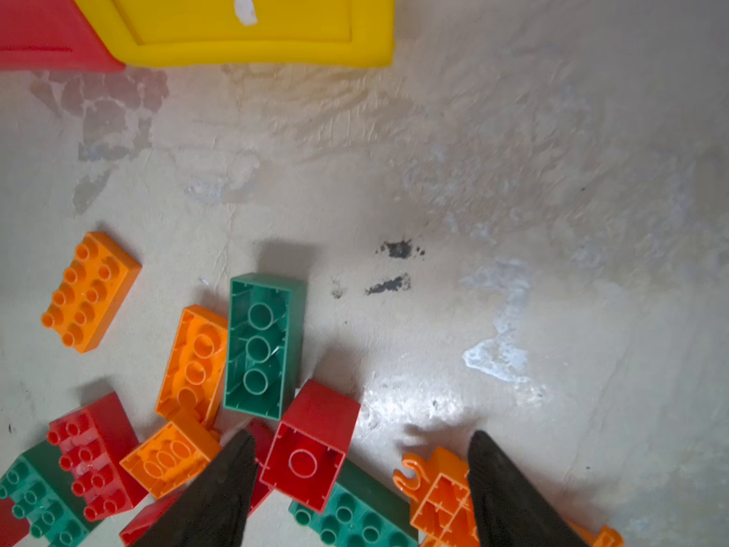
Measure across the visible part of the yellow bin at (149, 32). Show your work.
True size ≈ 11.8 cm
Edges: (97, 33), (393, 33)
Size in the image = 393 - 97 = 296 px
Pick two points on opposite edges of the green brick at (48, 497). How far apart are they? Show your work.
True size ≈ 6.4 cm
Edges: (16, 459), (84, 538)
Size in the image = sqrt((84 - 16)^2 + (538 - 459)^2) = 104 px
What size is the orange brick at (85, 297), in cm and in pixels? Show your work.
True size ≈ 6.4 cm
Edges: (61, 341), (116, 244)
Size in the image = sqrt((116 - 61)^2 + (341 - 244)^2) = 112 px
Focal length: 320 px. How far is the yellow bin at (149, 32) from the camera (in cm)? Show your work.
Distance = focal length * true size / size in the image = 320 * 11.8 / 296 = 12.8 cm
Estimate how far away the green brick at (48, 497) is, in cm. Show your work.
Distance = focal length * true size / size in the image = 320 * 6.4 / 104 = 19.7 cm
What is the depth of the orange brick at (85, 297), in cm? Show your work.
Distance = focal length * true size / size in the image = 320 * 6.4 / 112 = 18.3 cm
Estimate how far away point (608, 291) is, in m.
0.15
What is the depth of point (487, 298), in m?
0.16
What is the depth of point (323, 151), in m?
0.16
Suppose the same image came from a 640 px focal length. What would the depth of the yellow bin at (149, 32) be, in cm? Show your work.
Distance = focal length * true size / size in the image = 640 * 11.8 / 296 = 25.5 cm
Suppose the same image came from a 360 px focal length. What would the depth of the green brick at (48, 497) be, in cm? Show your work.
Distance = focal length * true size / size in the image = 360 * 6.4 / 104 = 22.2 cm
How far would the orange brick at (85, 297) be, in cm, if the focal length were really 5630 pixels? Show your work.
Distance = focal length * true size / size in the image = 5630 * 6.4 / 112 = 321.7 cm
